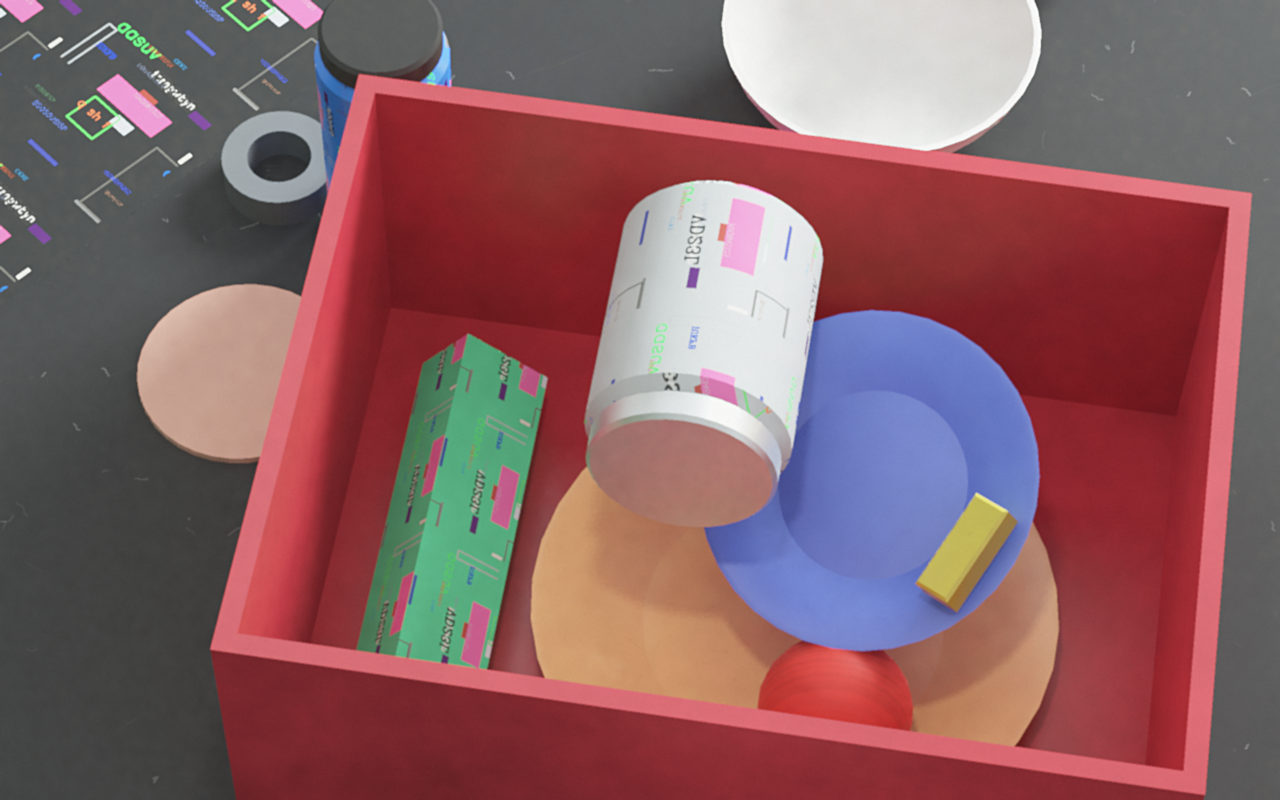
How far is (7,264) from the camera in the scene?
255.7 centimetres

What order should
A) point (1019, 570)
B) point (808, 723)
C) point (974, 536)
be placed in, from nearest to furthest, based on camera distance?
point (808, 723), point (974, 536), point (1019, 570)

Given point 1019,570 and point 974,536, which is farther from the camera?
point 1019,570

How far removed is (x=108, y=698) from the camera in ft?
5.26

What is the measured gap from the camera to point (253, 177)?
1.75 meters

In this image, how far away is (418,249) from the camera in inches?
66.10

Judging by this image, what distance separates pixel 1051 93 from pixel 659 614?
1.219 ft

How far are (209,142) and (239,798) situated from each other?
45.54 inches

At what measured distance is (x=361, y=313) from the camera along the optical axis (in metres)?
1.63

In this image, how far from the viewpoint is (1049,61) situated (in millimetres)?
1818

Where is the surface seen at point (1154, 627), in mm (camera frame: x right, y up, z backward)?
(237, -105, -1630)

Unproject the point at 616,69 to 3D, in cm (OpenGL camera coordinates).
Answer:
(-1.2, 16.9, -181.1)

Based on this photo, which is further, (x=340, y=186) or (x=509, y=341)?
(x=509, y=341)

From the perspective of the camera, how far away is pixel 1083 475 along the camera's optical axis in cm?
167.6

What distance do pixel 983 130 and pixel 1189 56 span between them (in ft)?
0.50

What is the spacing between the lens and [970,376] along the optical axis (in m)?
1.55

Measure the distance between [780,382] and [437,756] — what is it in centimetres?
21.2
